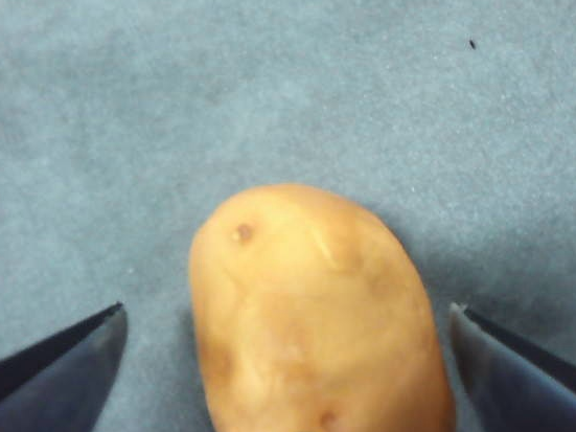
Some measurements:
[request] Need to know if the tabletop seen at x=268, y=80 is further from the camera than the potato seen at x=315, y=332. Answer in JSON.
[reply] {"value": true}
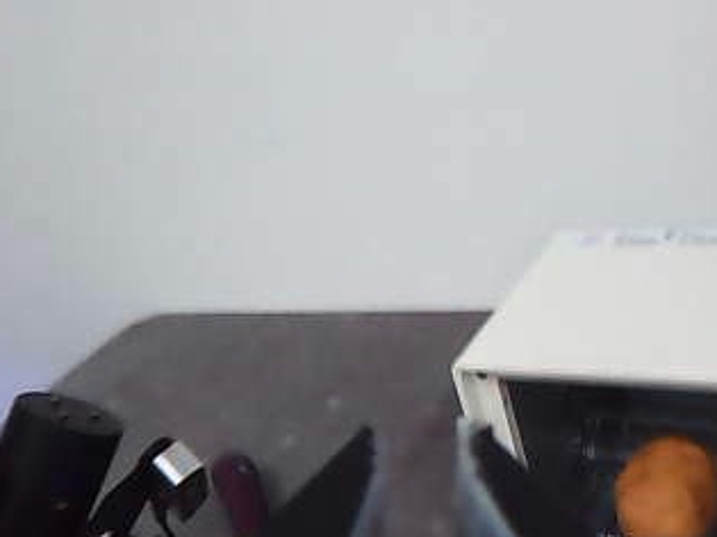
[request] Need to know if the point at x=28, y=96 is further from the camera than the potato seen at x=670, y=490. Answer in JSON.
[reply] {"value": true}
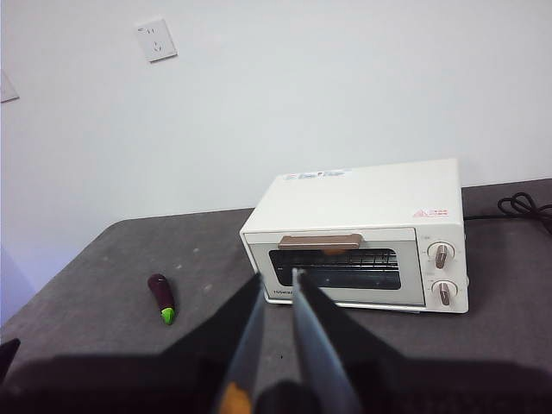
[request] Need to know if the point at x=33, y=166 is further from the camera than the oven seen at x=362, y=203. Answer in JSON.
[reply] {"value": true}
